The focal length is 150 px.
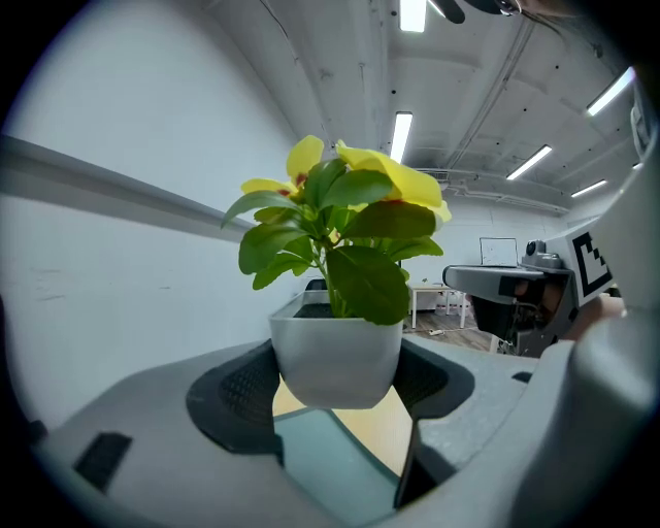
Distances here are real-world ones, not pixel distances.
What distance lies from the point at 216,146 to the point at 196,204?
1.458 feet

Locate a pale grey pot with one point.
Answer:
[336,357]

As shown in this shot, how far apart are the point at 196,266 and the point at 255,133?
127.9cm

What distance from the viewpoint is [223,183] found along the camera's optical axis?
0.89 meters

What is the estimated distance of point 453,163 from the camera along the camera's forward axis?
8.331 feet

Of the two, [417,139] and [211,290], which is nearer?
[211,290]

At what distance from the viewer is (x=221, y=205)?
2.945ft

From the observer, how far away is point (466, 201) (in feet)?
10.49

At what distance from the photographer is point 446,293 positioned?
320.9 centimetres

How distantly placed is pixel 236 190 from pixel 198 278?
706 mm

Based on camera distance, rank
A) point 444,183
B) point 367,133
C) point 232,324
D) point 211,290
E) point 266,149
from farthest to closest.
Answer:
1. point 444,183
2. point 367,133
3. point 266,149
4. point 232,324
5. point 211,290

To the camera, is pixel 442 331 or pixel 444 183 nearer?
pixel 442 331

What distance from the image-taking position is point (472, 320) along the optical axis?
2434mm

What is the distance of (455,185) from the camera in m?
2.86

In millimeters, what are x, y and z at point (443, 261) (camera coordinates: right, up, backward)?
(2746, 20, -3364)

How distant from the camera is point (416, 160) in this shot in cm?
286.0

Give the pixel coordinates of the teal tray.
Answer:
(330, 454)

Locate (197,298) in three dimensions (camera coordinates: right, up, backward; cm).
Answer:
(-90.6, -24.5, -84.4)

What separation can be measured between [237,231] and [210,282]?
493mm
